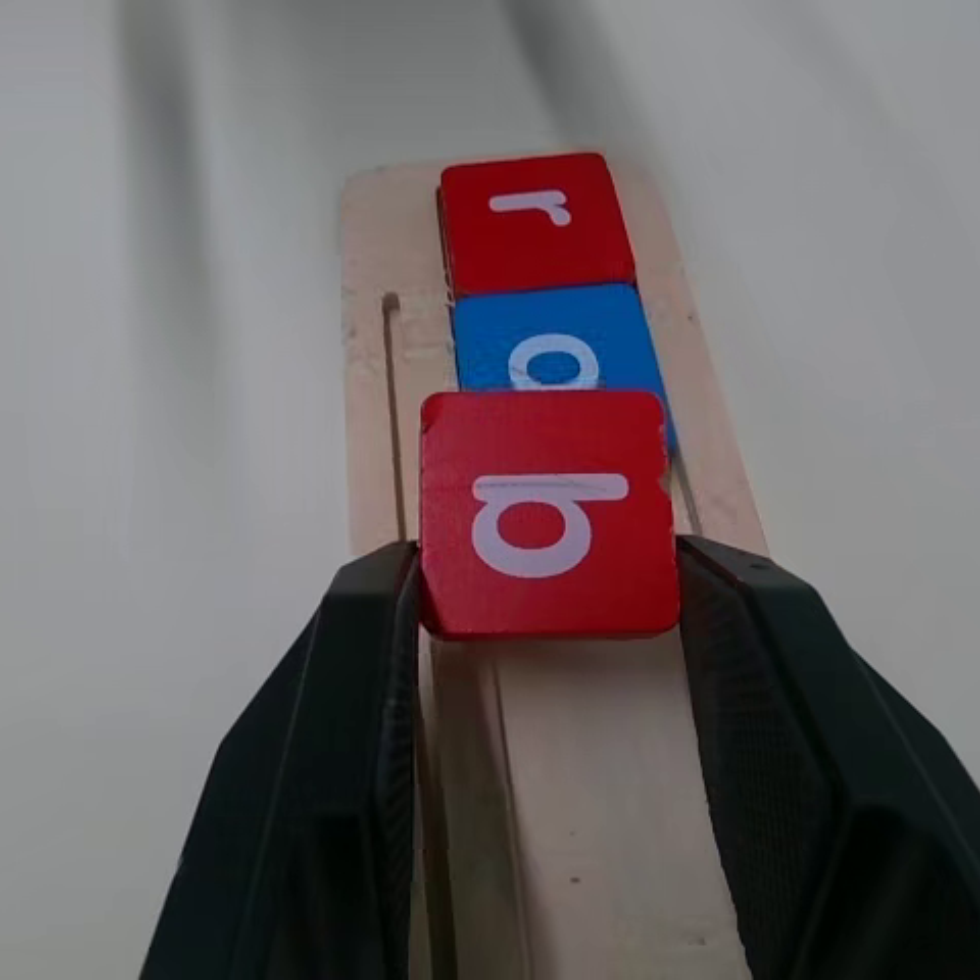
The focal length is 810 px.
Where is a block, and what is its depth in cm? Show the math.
Position in the image: (546, 505)
Edges: (420, 516), (670, 512)
Apparent size = sqrt((670 - 420)^2 + (516 - 512)^2) = 250 px
Actual size: about 3.0 cm
Distance from the camera = focal length * actual size / apparent size = 810 * 3.0 / 250 = 9.7 cm
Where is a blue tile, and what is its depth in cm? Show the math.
Position in the image: (550, 337)
Edges: (460, 383), (657, 365)
Apparent size = sqrt((657 - 460)^2 + (383 - 365)^2) = 198 px
Actual size: about 3.1 cm
Distance from the camera = focal length * actual size / apparent size = 810 * 3.1 / 198 = 12.7 cm
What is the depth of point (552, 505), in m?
0.097
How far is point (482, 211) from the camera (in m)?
0.140
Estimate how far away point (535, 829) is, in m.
0.098
